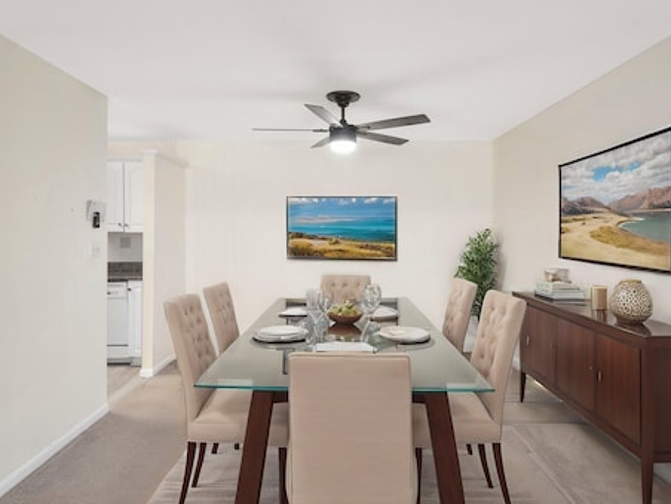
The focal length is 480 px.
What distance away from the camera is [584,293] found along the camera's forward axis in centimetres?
355

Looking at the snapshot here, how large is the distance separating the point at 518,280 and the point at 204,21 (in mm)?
3790

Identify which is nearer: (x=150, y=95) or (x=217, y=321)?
(x=217, y=321)

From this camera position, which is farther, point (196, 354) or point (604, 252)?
point (604, 252)

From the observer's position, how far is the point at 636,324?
8.54 ft

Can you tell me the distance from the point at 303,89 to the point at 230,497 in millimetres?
2704

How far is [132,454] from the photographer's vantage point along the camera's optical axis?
3.07 meters

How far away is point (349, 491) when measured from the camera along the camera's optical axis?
172 cm

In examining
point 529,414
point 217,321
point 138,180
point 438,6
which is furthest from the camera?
point 138,180

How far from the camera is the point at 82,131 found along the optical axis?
11.2 feet

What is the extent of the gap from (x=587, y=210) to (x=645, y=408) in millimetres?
1606

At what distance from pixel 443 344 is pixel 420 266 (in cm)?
308

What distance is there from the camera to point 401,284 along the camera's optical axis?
556 cm

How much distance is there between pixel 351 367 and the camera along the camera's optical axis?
161 cm

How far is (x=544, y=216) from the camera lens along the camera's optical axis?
4286mm

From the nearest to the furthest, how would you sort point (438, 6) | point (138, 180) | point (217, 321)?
point (438, 6) < point (217, 321) < point (138, 180)

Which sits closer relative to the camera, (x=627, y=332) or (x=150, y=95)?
(x=627, y=332)

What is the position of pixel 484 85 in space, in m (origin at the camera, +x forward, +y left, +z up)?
(3.49, -1.09, 1.21)

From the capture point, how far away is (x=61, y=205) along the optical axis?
3.16 metres

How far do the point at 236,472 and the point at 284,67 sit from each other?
98.4 inches

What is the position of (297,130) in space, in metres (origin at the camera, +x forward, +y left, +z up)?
(4.45, 0.35, 1.14)

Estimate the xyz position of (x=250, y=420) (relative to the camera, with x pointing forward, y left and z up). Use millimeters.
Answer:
(2048, 360, -706)

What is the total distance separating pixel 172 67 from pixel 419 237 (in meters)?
3.33
